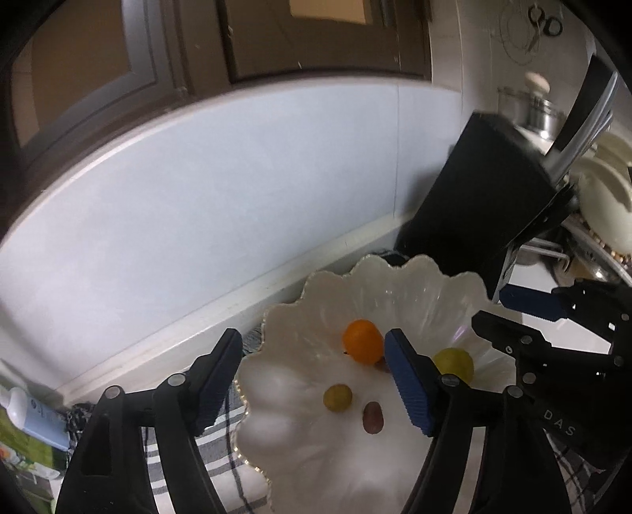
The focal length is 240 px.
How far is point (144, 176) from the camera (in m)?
0.15
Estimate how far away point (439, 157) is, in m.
0.34
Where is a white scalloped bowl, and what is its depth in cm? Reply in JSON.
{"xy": [319, 461], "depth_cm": 16.6}
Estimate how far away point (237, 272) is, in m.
0.26
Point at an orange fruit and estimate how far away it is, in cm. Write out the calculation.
Position in the image: (363, 341)
Edge pixels: (348, 354), (378, 331)
Size in pixels = √((378 - 348)² + (354 - 331)²) = 38 px
True size ≈ 3.6 cm
Depth = focal length · true size / size in pixels = 240 · 3.6 / 38 = 22.7 cm
